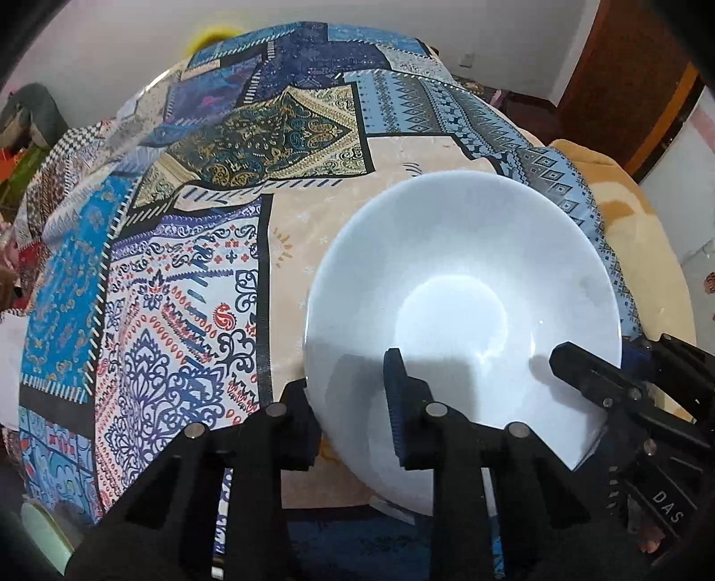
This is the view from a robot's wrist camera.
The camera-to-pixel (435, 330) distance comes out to 13.2 centimeters.
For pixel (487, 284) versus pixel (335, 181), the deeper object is pixel (335, 181).
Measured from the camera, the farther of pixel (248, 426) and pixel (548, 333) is pixel (548, 333).
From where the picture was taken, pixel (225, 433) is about 6.7 centimeters away.
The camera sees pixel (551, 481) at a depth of 4.2 centimeters.
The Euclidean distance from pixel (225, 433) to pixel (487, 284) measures 13.7 centimeters.
